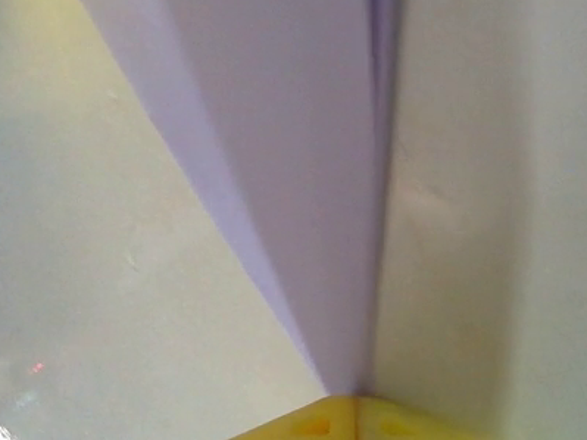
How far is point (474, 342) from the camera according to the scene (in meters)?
0.07

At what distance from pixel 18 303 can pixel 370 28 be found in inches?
6.20

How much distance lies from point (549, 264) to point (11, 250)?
0.16m

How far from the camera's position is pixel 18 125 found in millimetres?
141

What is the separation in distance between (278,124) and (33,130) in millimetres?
78

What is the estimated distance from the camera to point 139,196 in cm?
11.6

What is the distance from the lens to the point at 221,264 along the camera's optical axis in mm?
105

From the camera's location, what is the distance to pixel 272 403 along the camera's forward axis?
0.11 meters

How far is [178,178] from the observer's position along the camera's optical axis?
0.10m

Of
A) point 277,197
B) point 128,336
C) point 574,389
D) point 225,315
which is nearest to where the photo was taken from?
point 574,389

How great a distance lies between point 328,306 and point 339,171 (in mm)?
23

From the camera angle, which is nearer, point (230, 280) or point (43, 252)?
point (230, 280)

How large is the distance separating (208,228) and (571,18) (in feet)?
0.23

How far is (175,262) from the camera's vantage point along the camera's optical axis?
4.54 inches

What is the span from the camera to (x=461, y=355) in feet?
0.25

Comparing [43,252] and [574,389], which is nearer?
[574,389]

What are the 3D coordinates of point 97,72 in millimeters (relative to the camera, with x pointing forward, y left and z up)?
(110, 36, 27)

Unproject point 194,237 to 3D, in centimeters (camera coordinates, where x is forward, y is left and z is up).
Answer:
(10.8, 1.8, -0.3)

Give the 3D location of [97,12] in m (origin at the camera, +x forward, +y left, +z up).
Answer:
(0.104, 0.034, 0.036)

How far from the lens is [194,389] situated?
0.419 feet

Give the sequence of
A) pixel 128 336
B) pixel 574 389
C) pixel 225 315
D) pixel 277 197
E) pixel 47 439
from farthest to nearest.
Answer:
pixel 47 439 → pixel 128 336 → pixel 225 315 → pixel 277 197 → pixel 574 389

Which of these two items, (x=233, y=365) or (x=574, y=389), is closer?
(x=574, y=389)
